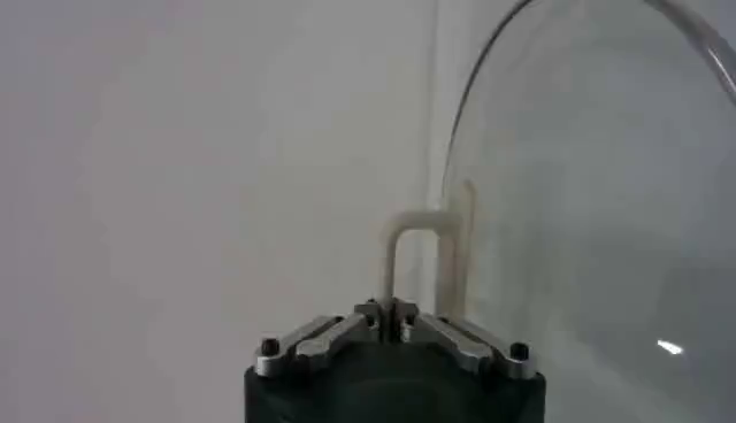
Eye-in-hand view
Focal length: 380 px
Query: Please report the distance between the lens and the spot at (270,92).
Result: 51.7 cm
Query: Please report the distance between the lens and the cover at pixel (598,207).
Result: 17.1 cm
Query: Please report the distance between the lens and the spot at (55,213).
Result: 56.6 cm
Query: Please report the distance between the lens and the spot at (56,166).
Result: 55.0 cm
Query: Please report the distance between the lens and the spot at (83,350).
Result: 61.3 cm
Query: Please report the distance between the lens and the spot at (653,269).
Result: 14.0 cm
